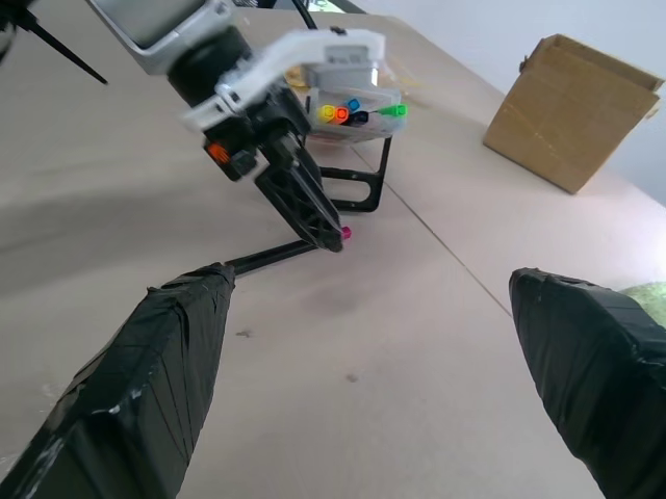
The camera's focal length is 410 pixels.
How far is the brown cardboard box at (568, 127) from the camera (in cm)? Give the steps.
Physical size ≈ 15.0 cm
Edges: (542, 178), (606, 54)
Size in the image = √((606 - 542)² + (178 - 54)²) = 140 px
Depth = focal length × physical size / size in the image = 410 × 15.0 / 140 = 43.9 cm
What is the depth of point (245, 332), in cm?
24.4
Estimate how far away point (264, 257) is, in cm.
27.9
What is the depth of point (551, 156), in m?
0.473
